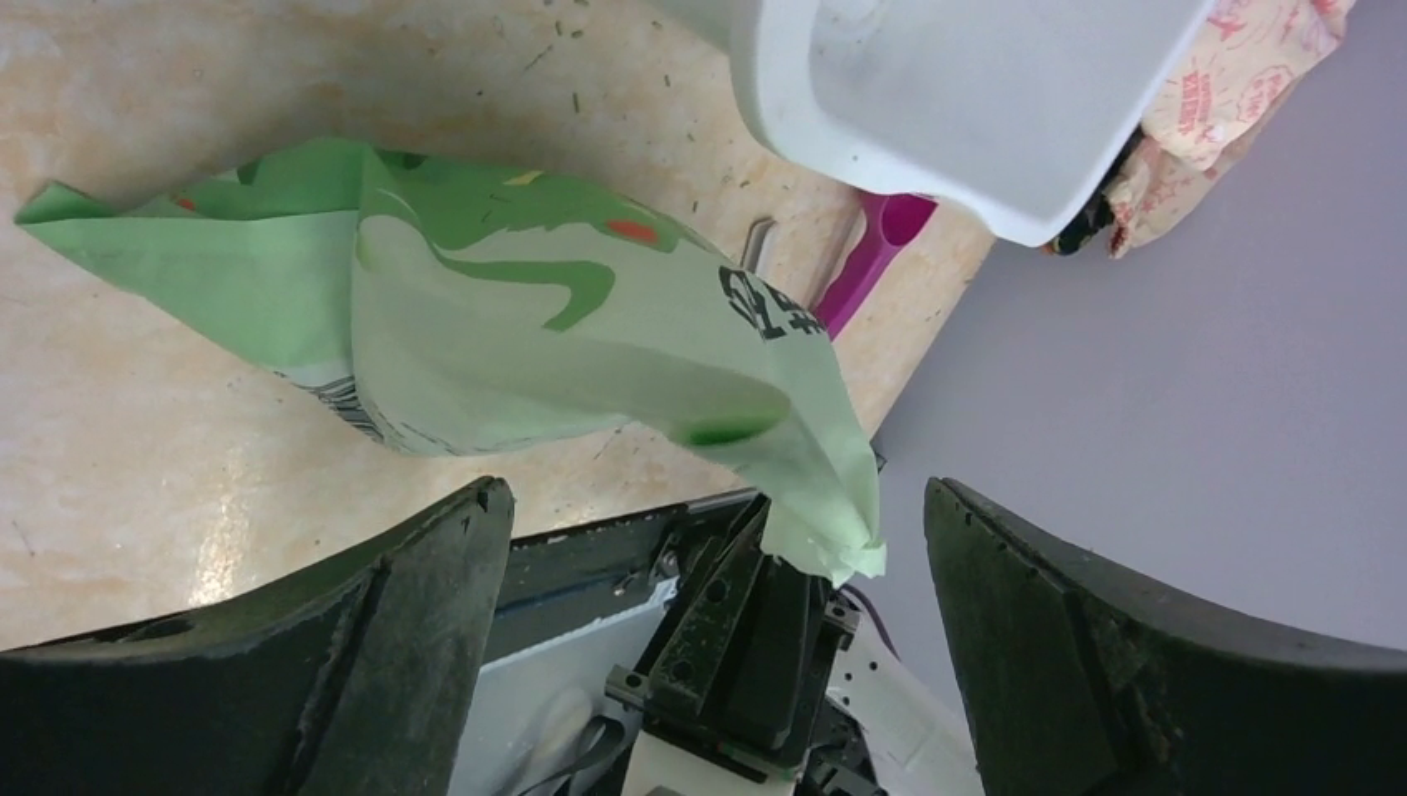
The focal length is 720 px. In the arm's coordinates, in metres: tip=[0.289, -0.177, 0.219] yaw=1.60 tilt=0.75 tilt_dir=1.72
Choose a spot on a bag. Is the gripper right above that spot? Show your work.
Bag: at (495, 310)
Spot straight below the gripper: (631, 417)
Gap right in the picture ≈ -0.011 m
Gap up in the picture ≈ 0.015 m
Picture right, in the arm's axes = (cos(yaw), sin(yaw)) = (cos(1.60), sin(1.60)) = (-0.029, 1.000)
Picture up, in the arm's axes = (-sin(yaw), cos(yaw)) = (-1.000, -0.029)
Move = gap right × picture right + gap up × picture up = -0.011 × (-0.029, 1.000) + 0.015 × (-1.000, -0.029) = (-0.015, -0.011) m
Goal = tip + move = (0.289, -0.177) + (-0.015, -0.011) = (0.274, -0.188) m
Distance to move = √((-0.015)² + (-0.011)²) = 0.019 m
Lined up (within 0.02 m)? 0.019 < 0.02, so yes
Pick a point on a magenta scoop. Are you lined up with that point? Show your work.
Magenta scoop: at (896, 214)
Spot straight below the gripper: (631, 417)
Gap right in the picture ≈ 0.339 m
Gap up in the picture ≈ -0.149 m (measured in the arm's xy plane; from this camera angle, the point appears above the landing spot)
Picture right, in the arm's axes = (cos(yaw), sin(yaw)) = (cos(1.60), sin(1.60)) = (-0.029, 1.000)
Picture up, in the arm's axes = (-sin(yaw), cos(yaw)) = (-1.000, -0.029)
Move = gap right × picture right + gap up × picture up = 0.339 × (-0.029, 1.000) + (-0.149) × (-1.000, -0.029) = (0.139, 0.343) m
Goal = tip + move = (0.289, -0.177) + (0.139, 0.343) = (0.428, 0.166) m
Distance to move = √(0.139² + 0.343²) = 0.370 m
Lined up (within 0.02 m)? 0.370 ≥ 0.02, so no
